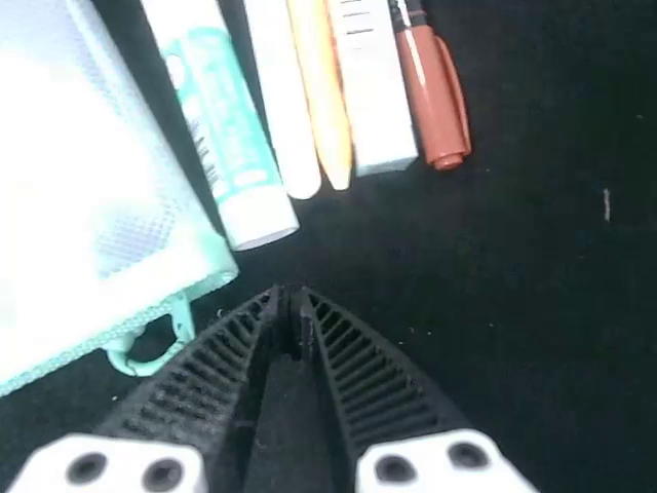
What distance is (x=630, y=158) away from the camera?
0.561 feet

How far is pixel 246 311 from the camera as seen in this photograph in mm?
121

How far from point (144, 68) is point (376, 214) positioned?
0.320ft

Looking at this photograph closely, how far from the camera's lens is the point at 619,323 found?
6.60 inches

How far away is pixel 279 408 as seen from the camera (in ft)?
0.54

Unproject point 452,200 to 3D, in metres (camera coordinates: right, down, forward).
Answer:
(0.042, -0.017, 0.170)

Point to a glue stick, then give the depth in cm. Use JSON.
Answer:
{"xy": [221, 133], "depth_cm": 13.7}

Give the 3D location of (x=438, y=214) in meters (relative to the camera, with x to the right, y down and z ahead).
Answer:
(0.037, -0.012, 0.169)

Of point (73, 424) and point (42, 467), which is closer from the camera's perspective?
point (42, 467)

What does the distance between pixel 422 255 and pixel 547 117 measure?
0.07m

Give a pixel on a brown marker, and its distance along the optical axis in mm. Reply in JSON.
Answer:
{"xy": [431, 92], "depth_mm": 155}

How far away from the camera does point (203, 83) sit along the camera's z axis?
0.14m

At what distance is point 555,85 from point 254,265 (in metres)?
0.13

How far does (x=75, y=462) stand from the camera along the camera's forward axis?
2.86 inches

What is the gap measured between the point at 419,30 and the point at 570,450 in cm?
15.6

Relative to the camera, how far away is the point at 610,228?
169mm

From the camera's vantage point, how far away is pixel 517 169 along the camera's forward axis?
6.72 inches
